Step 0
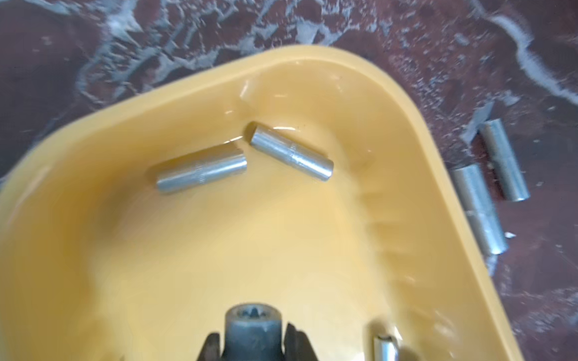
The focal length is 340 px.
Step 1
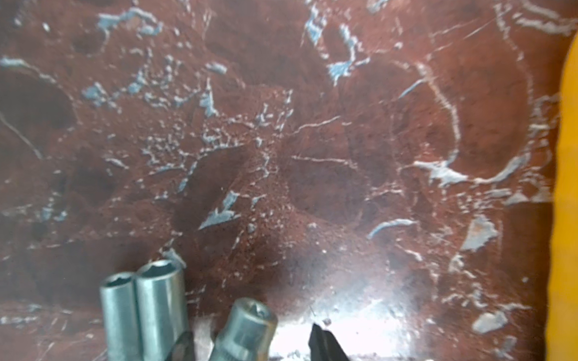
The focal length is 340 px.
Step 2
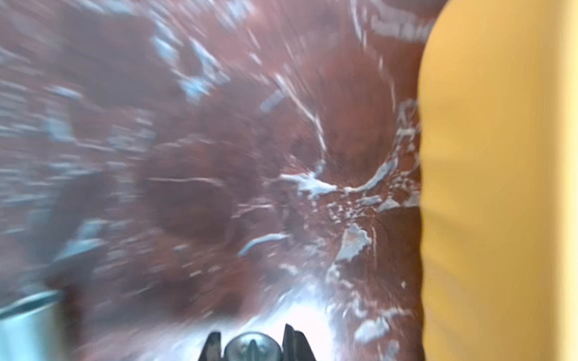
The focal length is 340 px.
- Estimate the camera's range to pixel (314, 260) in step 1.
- 12.3 centimeters.
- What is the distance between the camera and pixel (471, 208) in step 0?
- 20.4 centimeters.
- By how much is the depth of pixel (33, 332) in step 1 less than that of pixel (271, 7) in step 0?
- 8.2 centimeters.
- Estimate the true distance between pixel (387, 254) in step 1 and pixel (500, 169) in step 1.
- 5.0 centimeters.
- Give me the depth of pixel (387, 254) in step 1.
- 12.7 centimeters.
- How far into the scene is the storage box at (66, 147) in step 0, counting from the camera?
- 10.3 centimeters.
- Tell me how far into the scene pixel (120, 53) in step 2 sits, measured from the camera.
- 10.0 centimeters.
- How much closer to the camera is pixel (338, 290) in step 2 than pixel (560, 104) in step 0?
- 11.2 centimeters.
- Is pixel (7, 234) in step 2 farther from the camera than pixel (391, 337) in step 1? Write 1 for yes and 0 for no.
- 0
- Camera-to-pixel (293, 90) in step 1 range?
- 11.3 centimeters.
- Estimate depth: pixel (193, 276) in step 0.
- 17.1 centimeters.
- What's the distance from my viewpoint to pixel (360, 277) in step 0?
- 19.3 centimeters.
